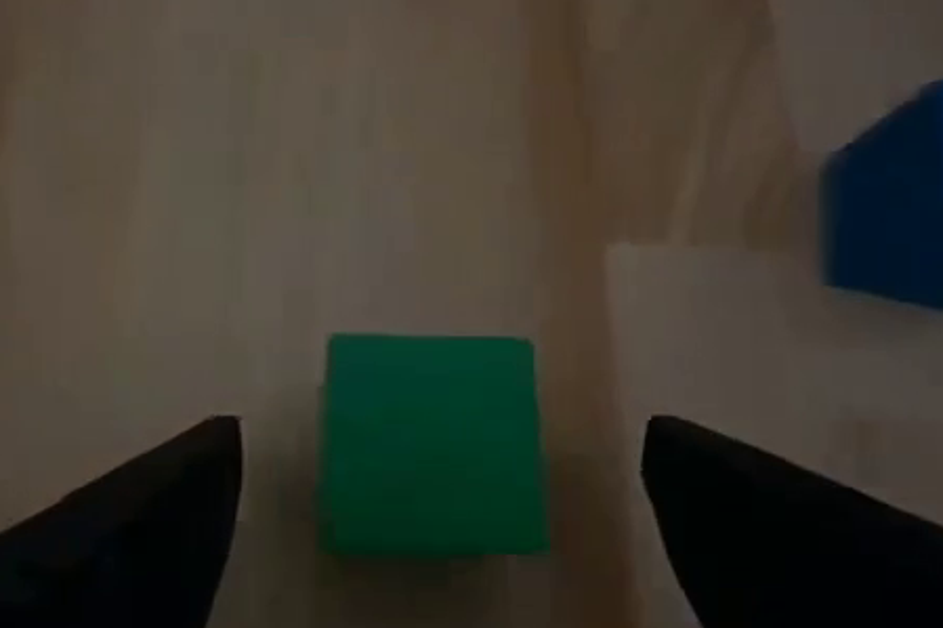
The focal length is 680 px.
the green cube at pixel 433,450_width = 30 millimetres
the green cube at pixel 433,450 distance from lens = 92 millimetres
